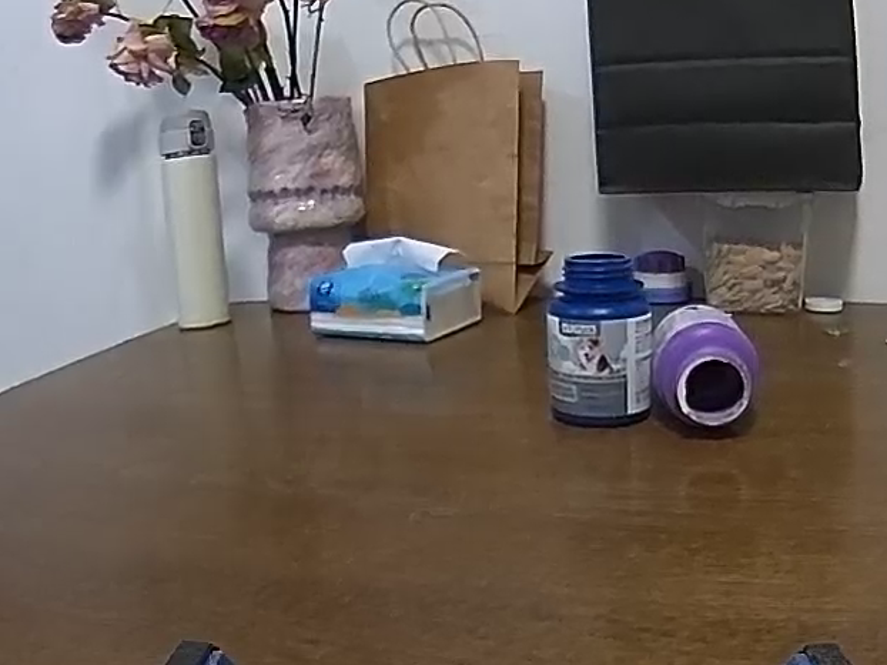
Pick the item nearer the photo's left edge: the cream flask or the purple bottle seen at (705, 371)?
The cream flask

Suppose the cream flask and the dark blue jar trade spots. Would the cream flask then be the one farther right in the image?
Yes

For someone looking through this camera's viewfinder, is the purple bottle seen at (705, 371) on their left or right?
Right

